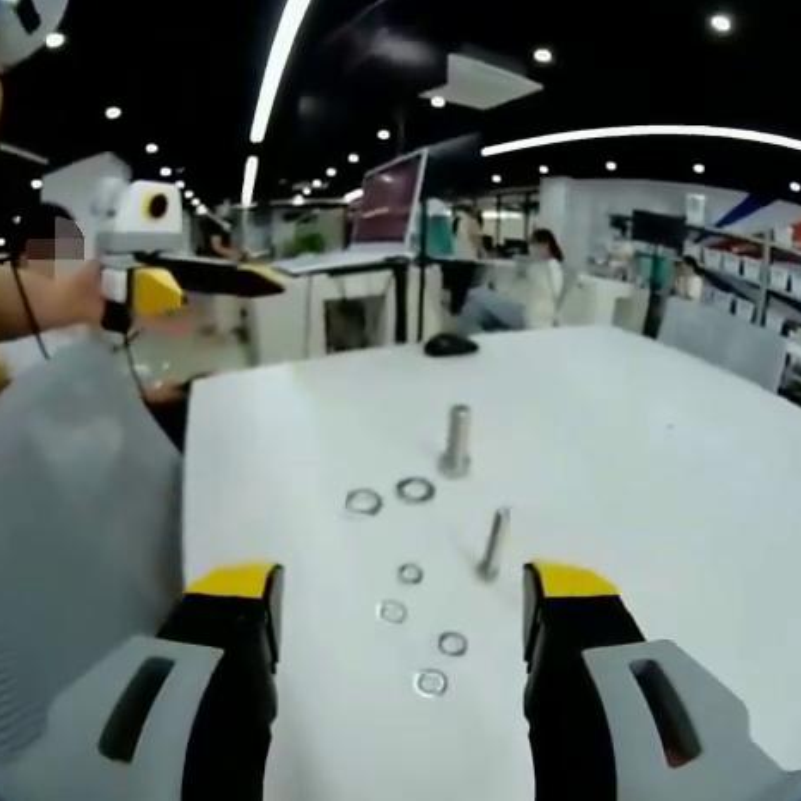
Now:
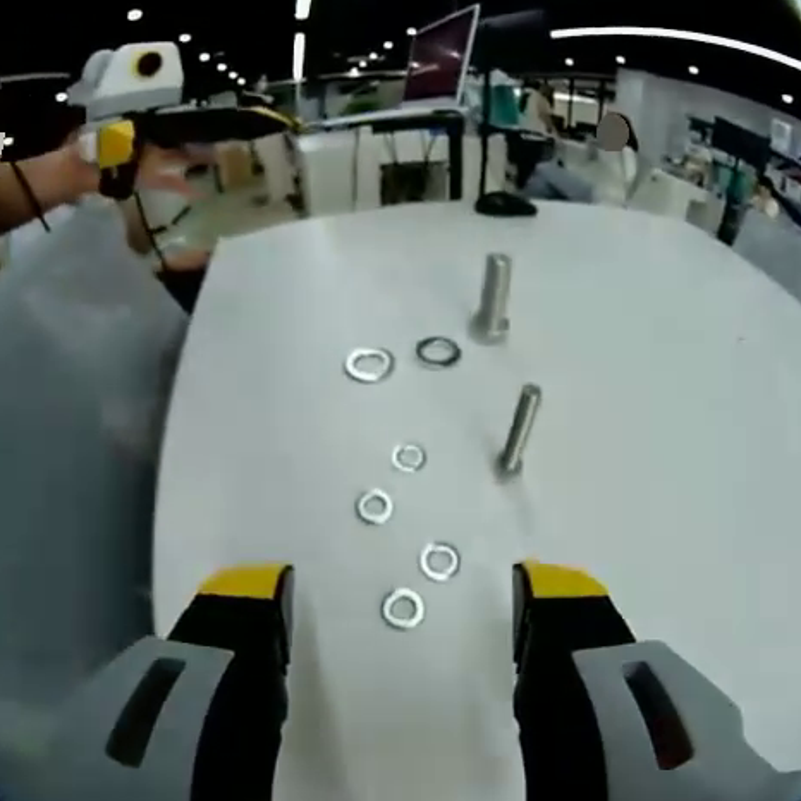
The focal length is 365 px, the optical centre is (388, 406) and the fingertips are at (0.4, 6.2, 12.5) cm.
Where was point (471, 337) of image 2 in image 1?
[441, 474]
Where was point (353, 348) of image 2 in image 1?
[345, 490]
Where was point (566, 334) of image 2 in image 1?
[520, 460]
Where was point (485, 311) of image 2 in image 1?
[451, 452]
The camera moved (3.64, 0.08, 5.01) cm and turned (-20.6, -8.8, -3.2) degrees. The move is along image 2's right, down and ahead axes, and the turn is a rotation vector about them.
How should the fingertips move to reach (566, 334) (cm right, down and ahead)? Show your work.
Same point in image 1: (520, 460)
Lens distortion: too large to triangulate
Estimated depth ≈ 27.7 cm
Right of the camera ≈ 15.0 cm
Down from the camera ≈ -6.1 cm
From the fingertips = (right, down, depth) - fingertips = (15.0, -6.1, 27.7) - (0.4, 6.2, 12.5) = (14.6, -12.3, 15.2) cm
Between the fingers? no
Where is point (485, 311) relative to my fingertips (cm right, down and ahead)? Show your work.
Same point in image 1: (451, 452)
Lens distortion: too large to triangulate
Estimated depth ≈ 26.1 cm
Right of the camera ≈ 7.3 cm
Down from the camera ≈ -7.1 cm
From the fingertips = (right, down, depth) - fingertips = (7.3, -7.1, 26.1) - (0.4, 6.2, 12.5) = (6.9, -13.3, 13.6) cm
Between the fingers? no
